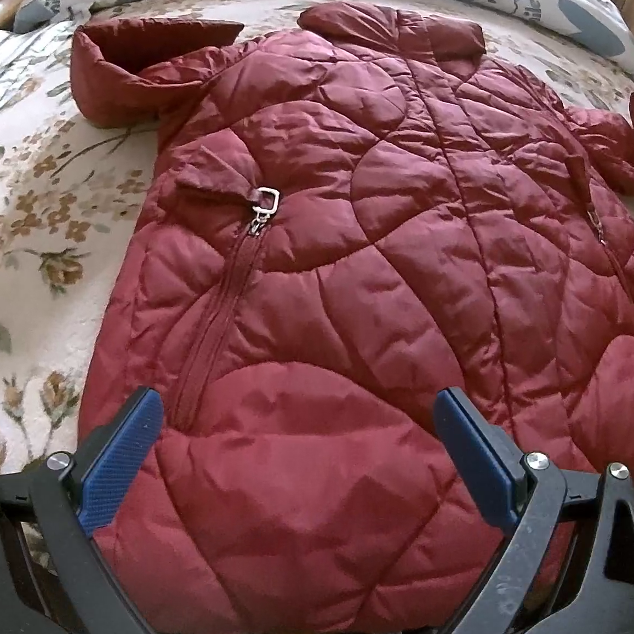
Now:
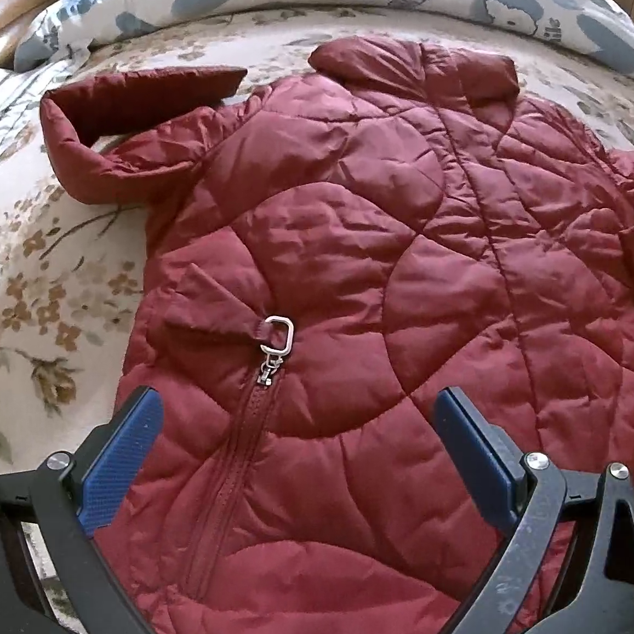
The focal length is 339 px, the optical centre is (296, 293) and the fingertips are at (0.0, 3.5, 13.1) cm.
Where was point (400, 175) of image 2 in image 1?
[368, 98]
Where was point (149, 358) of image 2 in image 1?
[159, 216]
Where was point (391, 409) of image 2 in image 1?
[358, 250]
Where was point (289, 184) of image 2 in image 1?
[278, 101]
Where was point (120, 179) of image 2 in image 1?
[144, 88]
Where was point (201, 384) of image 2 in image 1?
[201, 234]
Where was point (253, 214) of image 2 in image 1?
[249, 119]
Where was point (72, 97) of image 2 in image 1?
[101, 32]
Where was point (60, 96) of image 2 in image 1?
[90, 30]
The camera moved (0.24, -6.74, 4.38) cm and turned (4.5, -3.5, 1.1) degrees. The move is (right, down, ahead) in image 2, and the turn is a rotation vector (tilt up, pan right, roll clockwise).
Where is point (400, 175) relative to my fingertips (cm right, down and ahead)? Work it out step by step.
Same point in image 1: (368, 98)
Lens distortion: too large to triangulate
Estimated depth ≈ 22.2 cm
Right of the camera ≈ 7.4 cm
Down from the camera ≈ -8.4 cm
From the fingertips = (right, down, depth) - fingertips = (7.4, -8.4, 22.2) - (0.0, 3.5, 13.1) = (7.4, -11.9, 9.1) cm
If I closed now, would that point be between the fingertips? no
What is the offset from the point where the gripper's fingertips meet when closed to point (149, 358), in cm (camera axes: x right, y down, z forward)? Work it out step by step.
Same point in image 1: (159, 216)
Lens distortion: too large to triangulate
Estimated depth ≈ 17.1 cm
Right of the camera ≈ -8.1 cm
Down from the camera ≈ 3.6 cm
From the fingertips = (right, down, depth) - fingertips = (-8.1, 3.6, 17.1) - (0.0, 3.5, 13.1) = (-8.1, 0.1, 4.0) cm
If I closed now, would that point be between the fingertips? no
